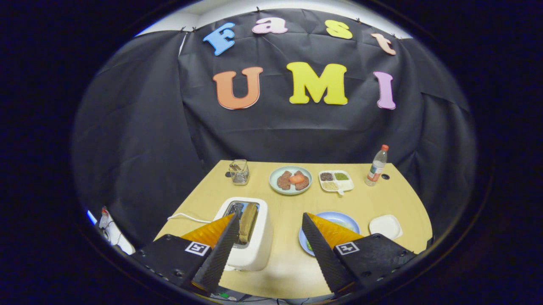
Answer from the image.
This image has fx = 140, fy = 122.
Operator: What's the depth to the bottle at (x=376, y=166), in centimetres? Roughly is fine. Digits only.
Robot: 49
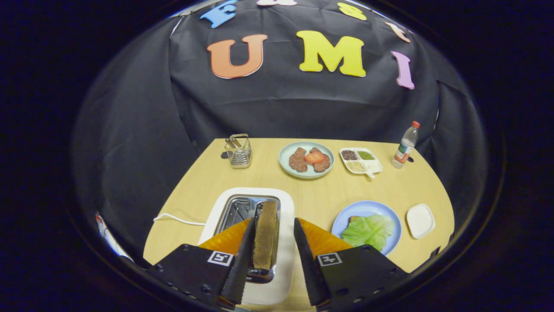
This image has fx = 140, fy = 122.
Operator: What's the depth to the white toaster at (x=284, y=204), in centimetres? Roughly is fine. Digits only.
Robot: 18
